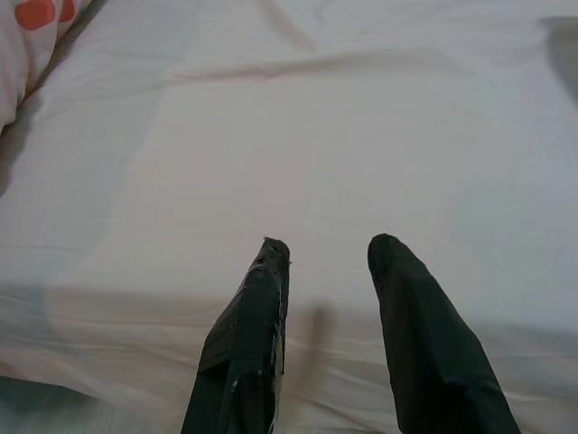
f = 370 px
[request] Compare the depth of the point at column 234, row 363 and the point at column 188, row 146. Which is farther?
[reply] The point at column 188, row 146.
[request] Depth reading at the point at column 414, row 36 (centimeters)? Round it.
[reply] 32 cm.
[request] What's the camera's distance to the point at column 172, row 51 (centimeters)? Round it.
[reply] 34 cm.
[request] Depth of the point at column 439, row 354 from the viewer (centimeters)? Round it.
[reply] 6 cm.
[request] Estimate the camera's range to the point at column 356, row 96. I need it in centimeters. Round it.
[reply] 28 cm.
